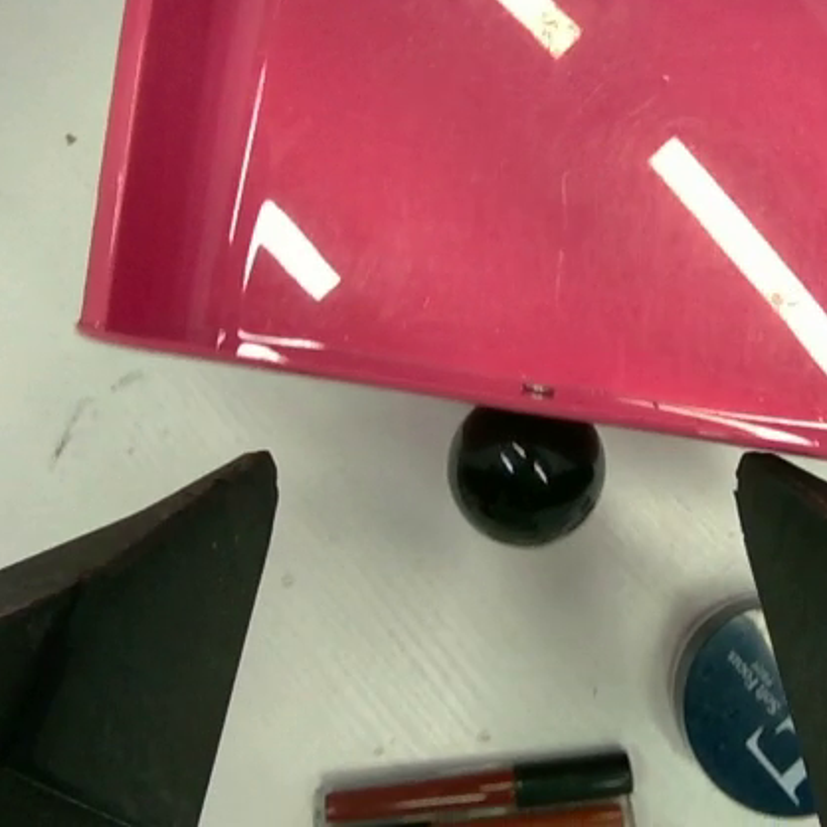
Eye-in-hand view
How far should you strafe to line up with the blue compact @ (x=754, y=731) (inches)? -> right 3.0 in
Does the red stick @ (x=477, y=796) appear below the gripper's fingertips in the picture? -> yep
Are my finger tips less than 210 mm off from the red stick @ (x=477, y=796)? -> yep
